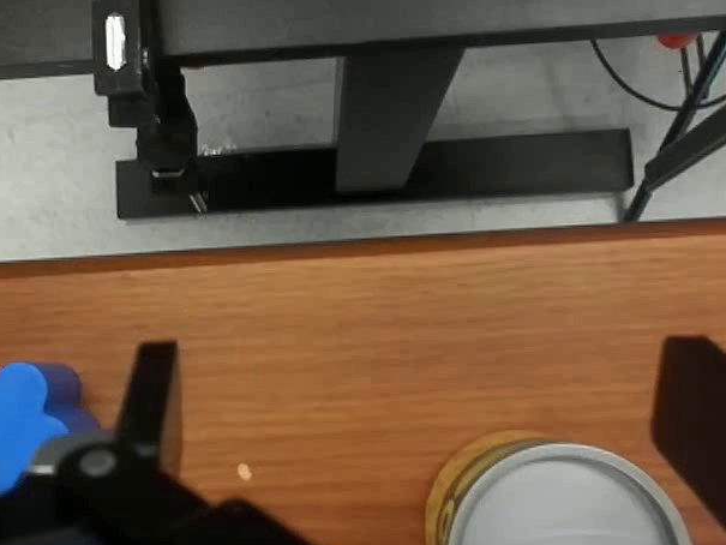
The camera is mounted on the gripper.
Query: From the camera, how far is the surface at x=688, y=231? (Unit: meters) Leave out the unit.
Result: 0.330
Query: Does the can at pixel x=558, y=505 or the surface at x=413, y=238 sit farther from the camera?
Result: surface at x=413, y=238
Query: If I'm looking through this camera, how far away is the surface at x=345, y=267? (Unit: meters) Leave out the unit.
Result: 0.320
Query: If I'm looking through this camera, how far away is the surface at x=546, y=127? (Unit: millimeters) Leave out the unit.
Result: 1088
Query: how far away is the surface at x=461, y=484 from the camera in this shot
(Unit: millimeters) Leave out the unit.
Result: 287
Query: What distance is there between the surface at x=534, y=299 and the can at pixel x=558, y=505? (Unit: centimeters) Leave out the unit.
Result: 7.8
